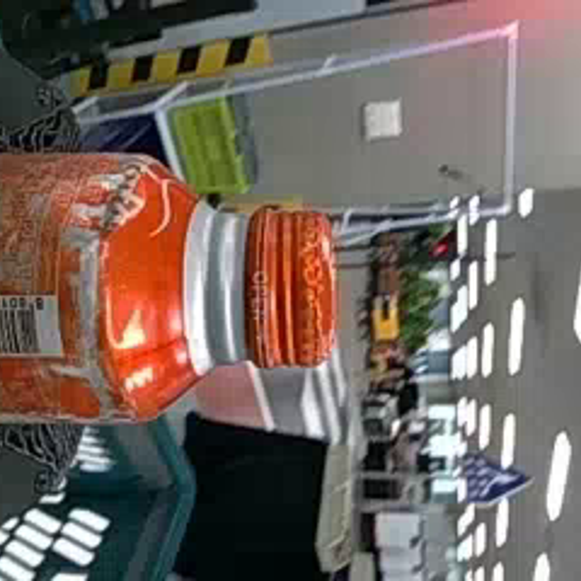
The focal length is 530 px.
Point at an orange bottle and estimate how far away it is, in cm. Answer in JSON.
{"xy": [59, 289], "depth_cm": 10.9}
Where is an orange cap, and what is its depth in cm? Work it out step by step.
Position in the image: (291, 257)
Opposite edges: (290, 214), (290, 364)
Apparent span = 364 - 214 = 150 px
Physical span ~ 3.7 cm
Depth = focal length * physical span / apparent span = 530 * 3.7 / 150 = 13.1 cm
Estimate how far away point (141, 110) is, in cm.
167.4
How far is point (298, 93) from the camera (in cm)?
194.4
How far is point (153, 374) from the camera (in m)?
0.120
